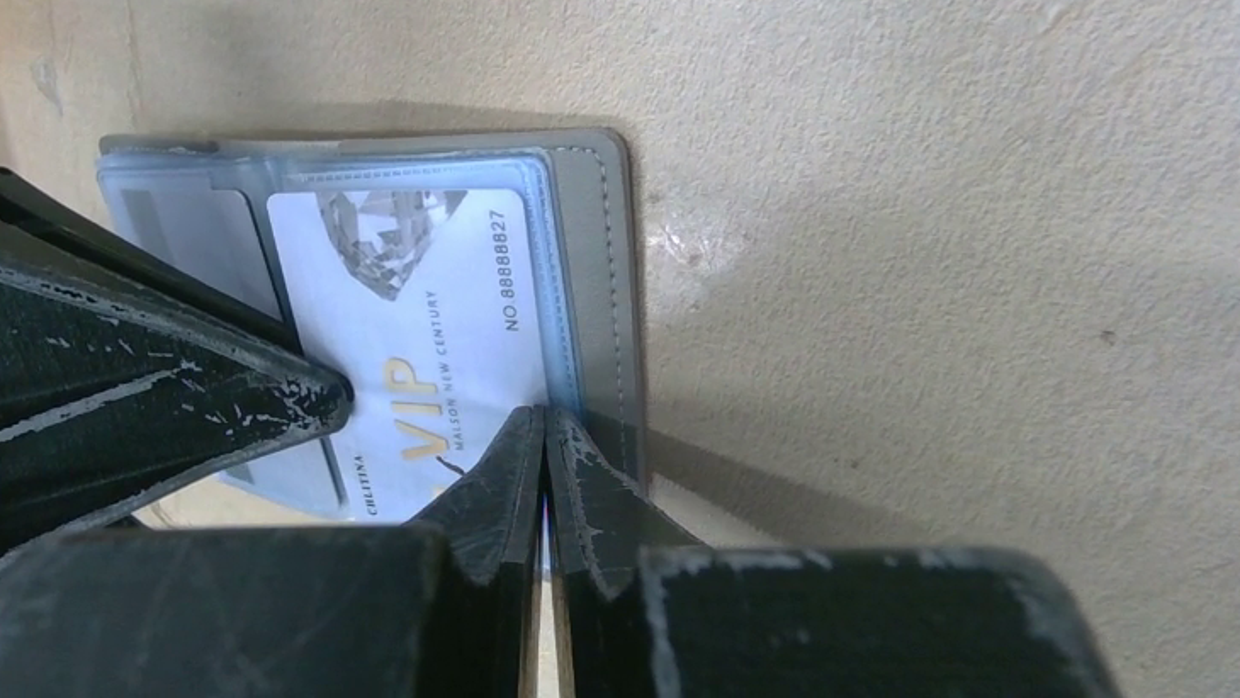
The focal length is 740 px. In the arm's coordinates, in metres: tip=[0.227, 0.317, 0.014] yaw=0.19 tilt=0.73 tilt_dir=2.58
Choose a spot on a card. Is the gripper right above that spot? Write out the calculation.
Card: at (408, 272)
Going straight down, the gripper lands at: (572, 413)
Error right in the image: about -0.028 m
Error up in the image: about 0.030 m
Image right, in the arm's axes = (cos(yaw), sin(yaw)) = (cos(0.19), sin(0.19)) = (0.982, 0.189)
Image up, in the arm's axes = (-sin(yaw), cos(yaw)) = (-0.189, 0.982)
Move = error right * image right + error up * image up = -0.028 * (0.982, 0.189) + 0.030 * (-0.189, 0.982) = (-0.033, 0.024) m
Goal = tip + move = (0.227, 0.317) + (-0.033, 0.024) = (0.194, 0.341) m
Length of the move = sqrt((-0.033)^2 + 0.024^2) = 0.041 m
Lined up (within 0.02 m)? 0.041 >= 0.02, so no
